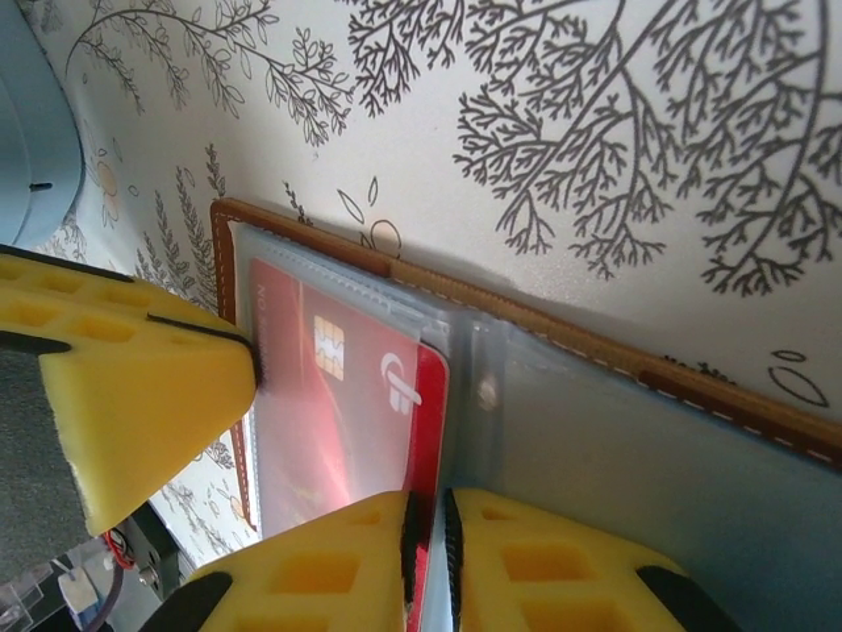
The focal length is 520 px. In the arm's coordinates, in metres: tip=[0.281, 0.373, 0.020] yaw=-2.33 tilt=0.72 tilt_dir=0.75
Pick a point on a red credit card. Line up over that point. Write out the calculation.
Red credit card: at (336, 421)
Going straight down, the gripper lands at: (431, 511)
Gap right in the image ≈ -0.022 m
Gap up in the image ≈ 0.011 m
Image right, in the arm's axes = (cos(yaw), sin(yaw)) = (cos(-2.33), sin(-2.33)) = (-0.688, -0.725)
Image up, in the arm's axes = (-sin(yaw), cos(yaw)) = (0.725, -0.688)
Move = gap right × image right + gap up × image up = -0.022 × (-0.688, -0.725) + 0.011 × (0.725, -0.688) = (0.023, 0.008) m
Target = tip + move = (0.281, 0.373) + (0.023, 0.008) = (0.304, 0.381) m
Distance to move = √(0.023² + 0.008²) = 0.024 m
Lined up to begin with (within 0.02 m)? 0.024 ≥ 0.02, so no
